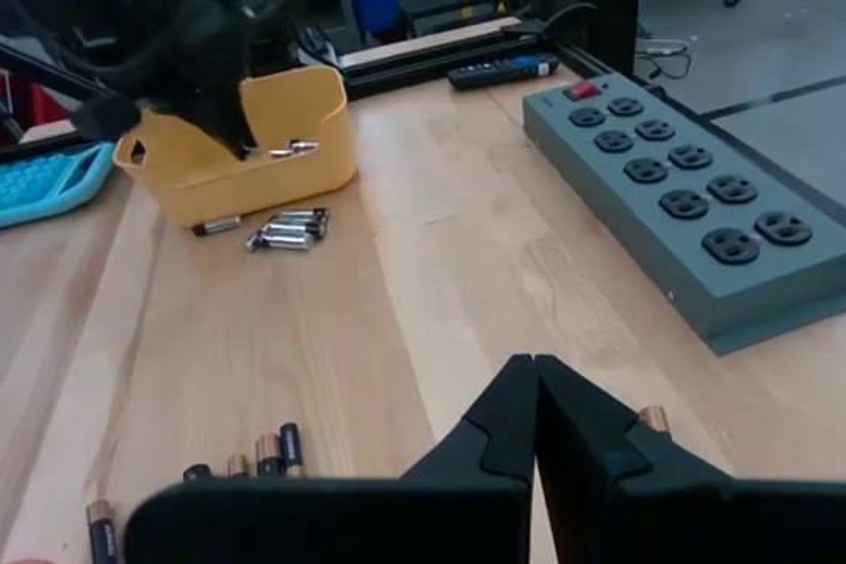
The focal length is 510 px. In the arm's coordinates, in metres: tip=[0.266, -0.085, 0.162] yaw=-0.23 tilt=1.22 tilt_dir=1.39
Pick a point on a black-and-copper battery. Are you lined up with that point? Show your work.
Black-and-copper battery: pixel (267, 447)
Where the gripper would land if lowered vertically: below the picture
Offset right in the picture ≈ -0.162 m
Offset up in the picture ≈ 0.090 m
Picture right, in the arm's axes = (cos(yaw), sin(yaw)) = (cos(-0.23), sin(-0.23)) = (0.974, -0.228)
Picture up, in the arm's axes = (-sin(yaw), cos(yaw)) = (0.228, 0.974)
Move = offset right · picture right + offset up · picture up = -0.162 · (0.974, -0.228) + 0.090 · (0.228, 0.974) = (-0.137, 0.125) m
Target = tip + move = (0.266, -0.085) + (-0.137, 0.125) = (0.129, 0.040) m
Distance to move = √((-0.137)² + 0.125²) = 0.185 m
Lined up (within 0.02 m)? 0.185 ≥ 0.02, so no
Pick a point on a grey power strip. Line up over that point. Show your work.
Grey power strip: pixel (751, 259)
Where the gripper would land if lowered vertically: below the picture
Offset right in the picture ≈ 0.133 m
Offset up in the picture ≈ 0.168 m
Picture right, in the arm's axes = (cos(yaw), sin(yaw)) = (cos(-0.23), sin(-0.23)) = (0.974, -0.228)
Picture up, in the arm's axes = (-sin(yaw), cos(yaw)) = (0.228, 0.974)
Move = offset right · picture right + offset up · picture up = 0.133 · (0.974, -0.228) + 0.168 · (0.228, 0.974) = (0.168, 0.133) m
Target = tip + move = (0.266, -0.085) + (0.168, 0.133) = (0.434, 0.048) m
Distance to move = √(0.168² + 0.133²) = 0.214 m
Lined up before moving (within 0.02 m)? 0.214 ≥ 0.02, so no
